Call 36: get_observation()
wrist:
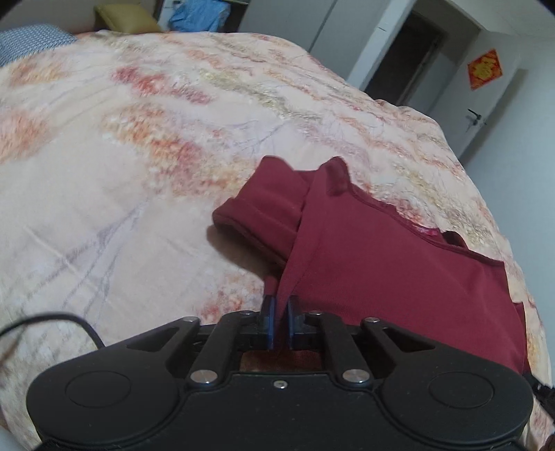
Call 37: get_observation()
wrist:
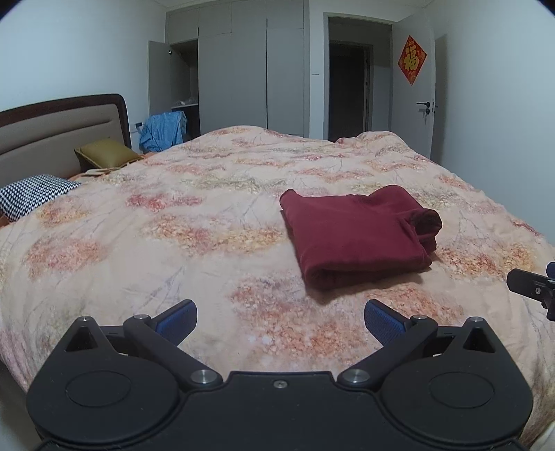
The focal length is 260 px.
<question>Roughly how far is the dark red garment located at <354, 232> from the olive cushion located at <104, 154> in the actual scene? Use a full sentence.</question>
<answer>The distance from the dark red garment located at <354, 232> to the olive cushion located at <104, 154> is 1.743 m.</answer>
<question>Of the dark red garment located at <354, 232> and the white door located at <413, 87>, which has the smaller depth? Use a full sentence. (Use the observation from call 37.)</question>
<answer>Between the white door located at <413, 87> and the dark red garment located at <354, 232>, the nearer to the camera turns out to be the dark red garment.</answer>
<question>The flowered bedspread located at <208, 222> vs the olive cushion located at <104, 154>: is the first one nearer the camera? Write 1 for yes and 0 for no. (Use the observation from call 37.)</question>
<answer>1</answer>
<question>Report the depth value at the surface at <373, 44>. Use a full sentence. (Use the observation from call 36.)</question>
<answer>Seen from the camera, the surface at <373, 44> lies at a depth of 1.961 m.</answer>
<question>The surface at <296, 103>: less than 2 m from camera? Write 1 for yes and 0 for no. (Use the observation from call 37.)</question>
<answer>0</answer>
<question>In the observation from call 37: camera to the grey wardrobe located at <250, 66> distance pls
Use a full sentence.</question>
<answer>Seen from the camera, the grey wardrobe located at <250, 66> lies at a depth of 2.458 m.</answer>
